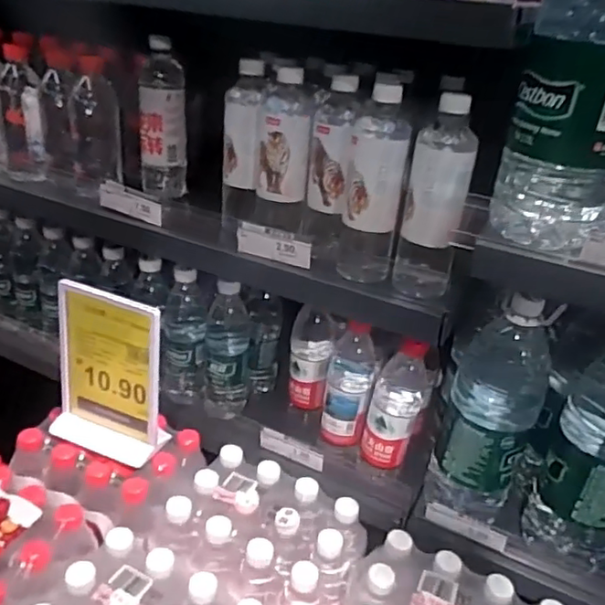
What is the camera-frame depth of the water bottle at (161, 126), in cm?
88.6
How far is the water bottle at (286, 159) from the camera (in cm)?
73.3
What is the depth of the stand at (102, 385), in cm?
82.0
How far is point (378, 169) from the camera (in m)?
0.656
